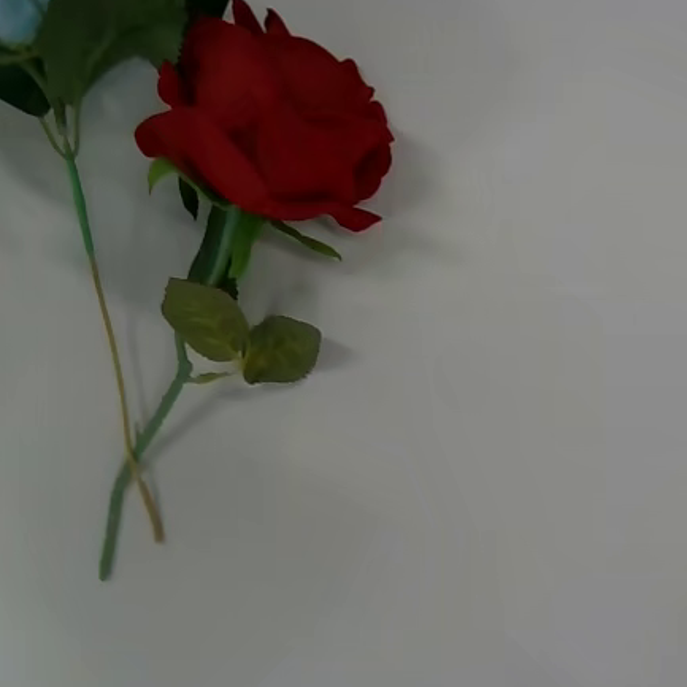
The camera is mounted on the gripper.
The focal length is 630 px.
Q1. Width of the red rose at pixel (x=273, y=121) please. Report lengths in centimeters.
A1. roughly 8 cm

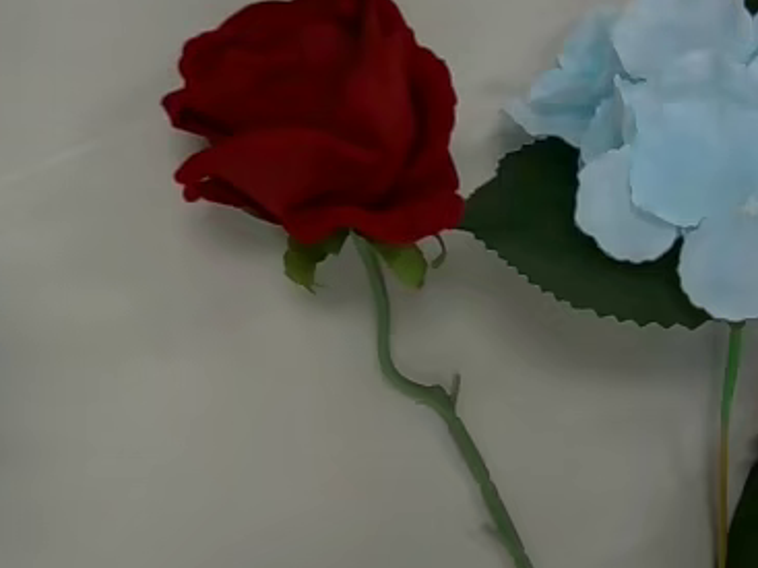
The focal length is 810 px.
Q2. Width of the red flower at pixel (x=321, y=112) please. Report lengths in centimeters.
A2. roughly 8 cm

